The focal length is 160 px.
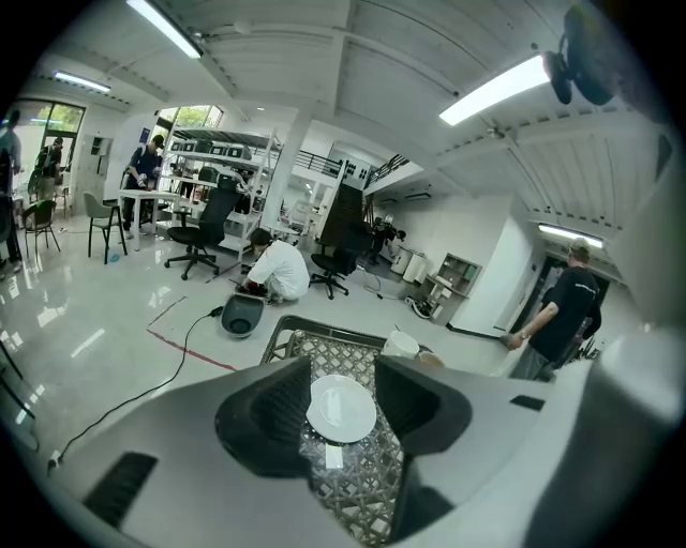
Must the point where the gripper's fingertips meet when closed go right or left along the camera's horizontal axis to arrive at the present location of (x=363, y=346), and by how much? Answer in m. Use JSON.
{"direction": "right", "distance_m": 0.072}

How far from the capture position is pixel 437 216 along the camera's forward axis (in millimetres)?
3837

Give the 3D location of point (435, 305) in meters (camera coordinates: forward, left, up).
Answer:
(2.817, -1.819, -0.541)

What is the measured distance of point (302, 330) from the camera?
0.496 meters

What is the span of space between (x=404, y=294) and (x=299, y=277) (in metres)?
2.653

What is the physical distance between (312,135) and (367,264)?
24.550 feet

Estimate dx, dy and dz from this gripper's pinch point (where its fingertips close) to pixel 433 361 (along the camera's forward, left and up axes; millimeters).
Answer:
(374, -317, -240)

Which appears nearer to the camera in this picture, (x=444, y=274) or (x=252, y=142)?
(x=252, y=142)

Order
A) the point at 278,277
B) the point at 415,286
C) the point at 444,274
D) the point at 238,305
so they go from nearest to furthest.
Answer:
the point at 238,305
the point at 278,277
the point at 444,274
the point at 415,286

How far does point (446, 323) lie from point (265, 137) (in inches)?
170.43

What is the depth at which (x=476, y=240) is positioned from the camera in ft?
8.478

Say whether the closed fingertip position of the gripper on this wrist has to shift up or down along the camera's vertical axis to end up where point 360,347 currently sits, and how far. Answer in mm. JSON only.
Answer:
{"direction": "down", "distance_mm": 182}

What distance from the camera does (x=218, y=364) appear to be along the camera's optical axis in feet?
2.611

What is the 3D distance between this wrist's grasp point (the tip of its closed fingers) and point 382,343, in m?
0.522

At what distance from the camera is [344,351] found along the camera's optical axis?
478 millimetres

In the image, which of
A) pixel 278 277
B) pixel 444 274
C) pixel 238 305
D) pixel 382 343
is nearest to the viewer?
pixel 382 343

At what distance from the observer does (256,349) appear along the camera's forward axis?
1.037 meters

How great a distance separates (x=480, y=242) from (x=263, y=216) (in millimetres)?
3970

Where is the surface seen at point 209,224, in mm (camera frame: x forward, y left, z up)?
(1523, 1513, 618)

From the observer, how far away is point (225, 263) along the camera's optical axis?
1991 millimetres

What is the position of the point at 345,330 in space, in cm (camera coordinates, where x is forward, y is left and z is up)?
(56.3, -1.8, -19.0)

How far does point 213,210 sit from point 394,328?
278.3cm

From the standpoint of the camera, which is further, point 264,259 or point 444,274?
point 444,274

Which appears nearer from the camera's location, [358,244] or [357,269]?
[358,244]

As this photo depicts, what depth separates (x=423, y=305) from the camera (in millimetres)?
2975

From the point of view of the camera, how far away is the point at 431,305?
10.013 feet

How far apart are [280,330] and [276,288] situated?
3.713 feet
